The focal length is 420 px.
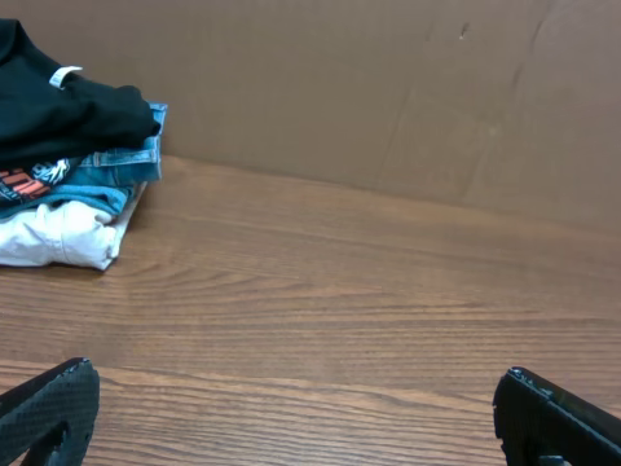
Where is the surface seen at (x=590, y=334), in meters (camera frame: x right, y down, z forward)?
(0.296, 0.107, 0.448)

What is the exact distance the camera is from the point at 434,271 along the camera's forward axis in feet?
1.594

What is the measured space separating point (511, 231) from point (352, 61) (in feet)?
1.135

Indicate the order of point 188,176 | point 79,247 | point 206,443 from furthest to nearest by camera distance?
point 188,176
point 79,247
point 206,443

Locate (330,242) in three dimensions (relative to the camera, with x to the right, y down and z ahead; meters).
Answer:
(0.023, 0.011, 0.486)

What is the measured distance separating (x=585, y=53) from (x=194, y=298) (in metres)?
0.599

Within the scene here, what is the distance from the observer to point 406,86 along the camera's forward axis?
0.571 m

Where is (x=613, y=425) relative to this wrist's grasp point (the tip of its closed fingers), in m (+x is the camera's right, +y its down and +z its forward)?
(0.052, -0.003, -0.028)

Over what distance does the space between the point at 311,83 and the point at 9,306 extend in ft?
1.388

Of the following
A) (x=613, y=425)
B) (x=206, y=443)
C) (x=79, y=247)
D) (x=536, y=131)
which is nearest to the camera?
(x=613, y=425)

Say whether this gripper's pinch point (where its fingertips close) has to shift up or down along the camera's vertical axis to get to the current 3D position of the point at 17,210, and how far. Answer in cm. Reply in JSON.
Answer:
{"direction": "up", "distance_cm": 5.2}

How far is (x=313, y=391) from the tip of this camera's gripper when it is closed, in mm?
221

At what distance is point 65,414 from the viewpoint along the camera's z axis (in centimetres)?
8.1

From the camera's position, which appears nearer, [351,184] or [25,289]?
[25,289]

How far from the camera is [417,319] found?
15.81 inches

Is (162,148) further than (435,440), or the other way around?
(162,148)

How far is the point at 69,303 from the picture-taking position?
12.41 inches

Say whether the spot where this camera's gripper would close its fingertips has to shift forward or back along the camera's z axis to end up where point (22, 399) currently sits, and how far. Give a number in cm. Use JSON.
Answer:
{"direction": "back", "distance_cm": 2.5}

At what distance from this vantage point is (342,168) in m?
0.629

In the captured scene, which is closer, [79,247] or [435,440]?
[435,440]

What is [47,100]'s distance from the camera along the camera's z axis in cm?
34.1

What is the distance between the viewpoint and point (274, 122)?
58.2cm

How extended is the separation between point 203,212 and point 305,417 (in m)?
0.273

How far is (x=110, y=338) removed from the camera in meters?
0.297

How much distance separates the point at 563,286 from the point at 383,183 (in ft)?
0.907

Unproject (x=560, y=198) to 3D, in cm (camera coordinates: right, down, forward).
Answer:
(41.0, -5.6, 69.5)

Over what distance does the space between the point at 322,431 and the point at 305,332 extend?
91 millimetres
